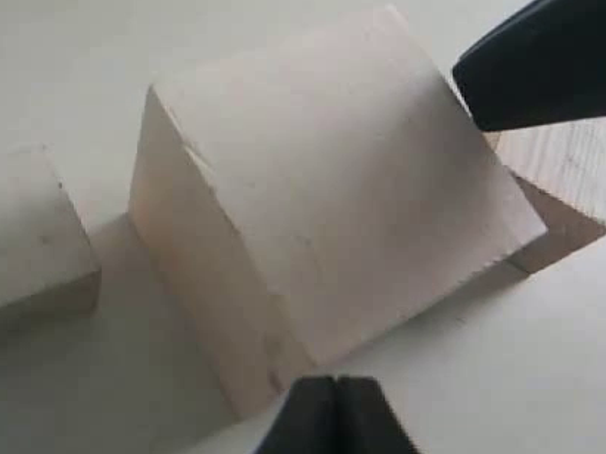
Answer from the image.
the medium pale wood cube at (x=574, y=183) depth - 0.24 meters.
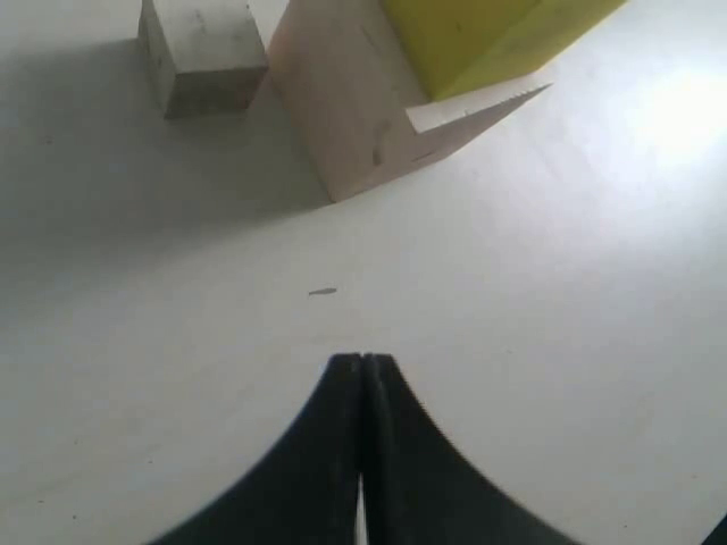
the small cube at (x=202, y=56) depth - 0.22 meters.
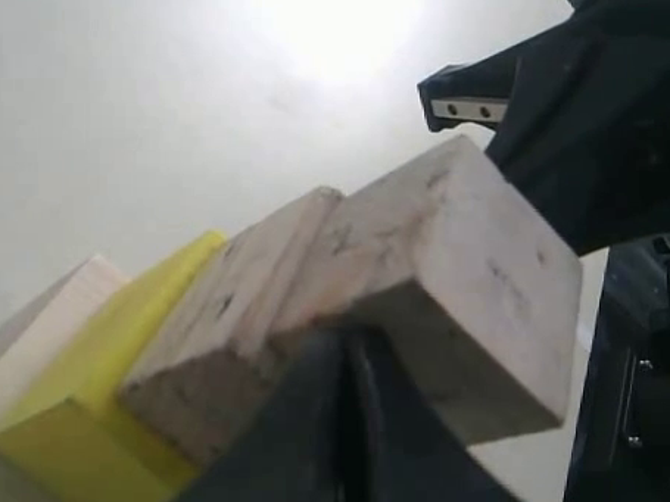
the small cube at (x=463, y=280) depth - 0.12 meters.
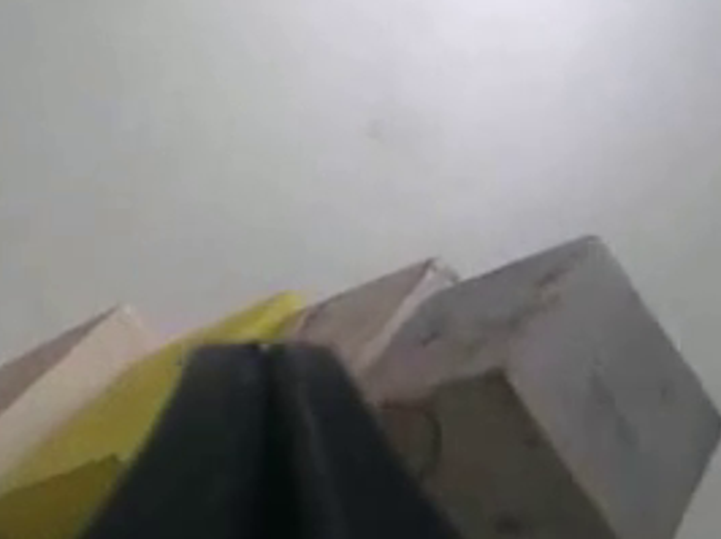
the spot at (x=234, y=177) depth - 0.48 meters.
